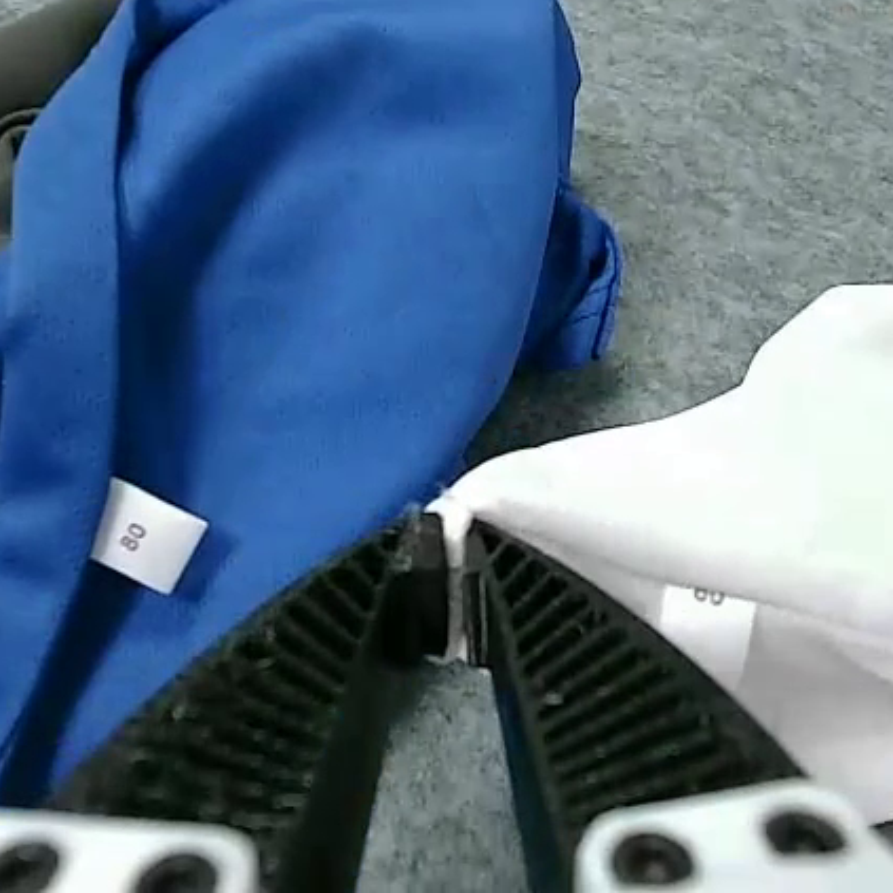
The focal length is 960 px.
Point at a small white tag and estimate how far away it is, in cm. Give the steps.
Position in the image: (148, 535)
Edges: (102, 518), (188, 559)
Size in pixels = √((188 - 102)² + (559 - 518)²) = 95 px
Actual size ≈ 1.7 cm
Distance = focal length × actual size / size in pixels = 960 × 1.7 / 95 = 17.2 cm
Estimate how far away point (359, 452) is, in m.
0.174
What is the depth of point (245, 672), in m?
0.096
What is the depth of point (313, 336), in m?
0.184
